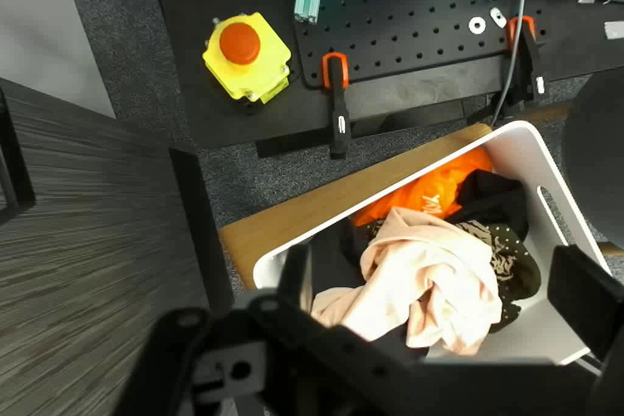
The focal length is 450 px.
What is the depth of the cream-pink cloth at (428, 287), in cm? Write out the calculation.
True span ≈ 18.2 cm
Edges: (360, 264), (501, 313)
Apparent span = √((501 - 360)² + (313 - 264)²) = 149 px
Distance = focal length × true span / apparent span = 450 × 18.2 / 149 = 55.0 cm
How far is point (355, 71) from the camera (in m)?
0.53
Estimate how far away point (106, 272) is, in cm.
61.2
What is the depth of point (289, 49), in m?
0.53
